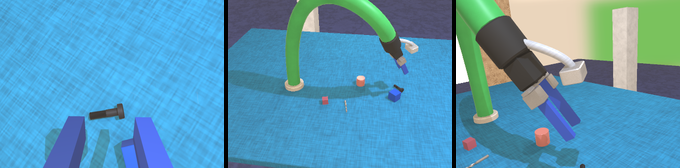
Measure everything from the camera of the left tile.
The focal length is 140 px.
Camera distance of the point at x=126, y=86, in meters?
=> 0.22
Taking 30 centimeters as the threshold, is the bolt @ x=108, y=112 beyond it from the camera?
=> No.
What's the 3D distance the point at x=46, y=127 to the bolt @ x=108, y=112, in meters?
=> 0.11
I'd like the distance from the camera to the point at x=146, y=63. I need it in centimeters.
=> 23
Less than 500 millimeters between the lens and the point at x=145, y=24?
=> Yes.
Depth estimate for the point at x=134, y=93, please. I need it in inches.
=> 9
